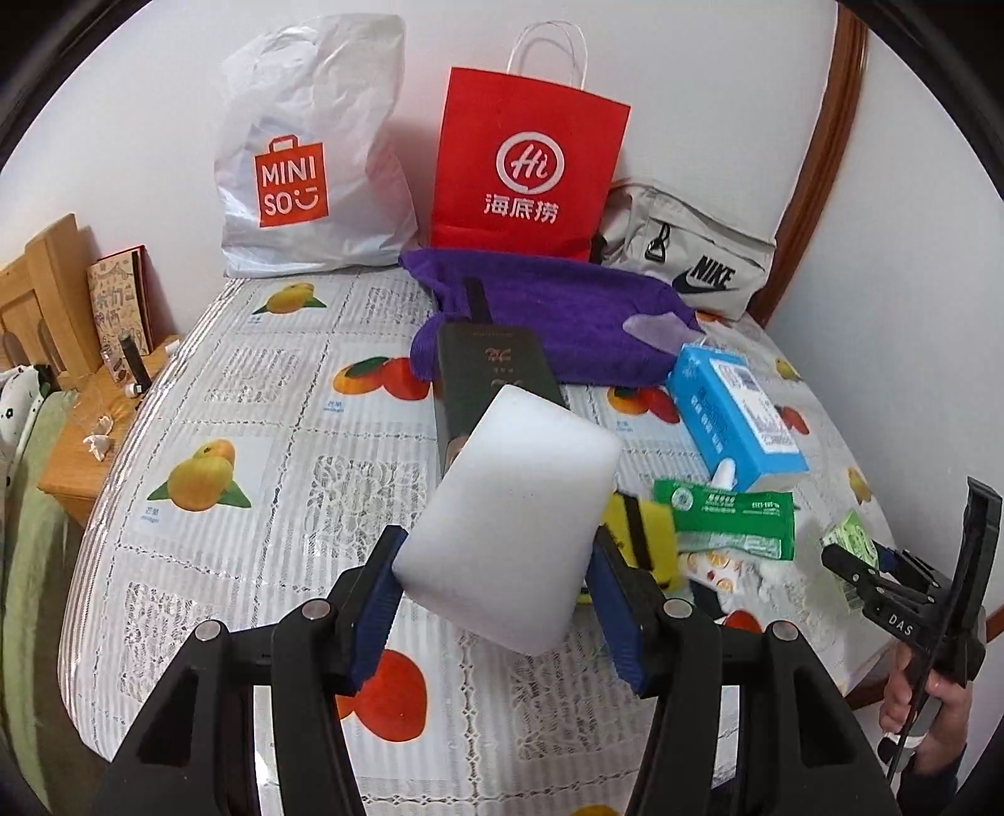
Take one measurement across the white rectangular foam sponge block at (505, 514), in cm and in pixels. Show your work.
True size ≈ 4.7 cm
Edge pixels: (441, 482), (590, 558)
Apparent size = √((590 - 441)² + (558 - 482)²) = 167 px
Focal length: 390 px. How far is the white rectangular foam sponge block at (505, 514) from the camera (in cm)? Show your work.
Depth = focal length × true size / apparent size = 390 × 4.7 / 167 = 11.0 cm
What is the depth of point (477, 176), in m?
0.402
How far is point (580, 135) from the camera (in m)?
0.363
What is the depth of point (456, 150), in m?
0.373
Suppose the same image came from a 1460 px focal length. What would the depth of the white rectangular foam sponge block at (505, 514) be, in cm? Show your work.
Depth = focal length × true size / apparent size = 1460 × 4.7 / 167 = 41.1 cm
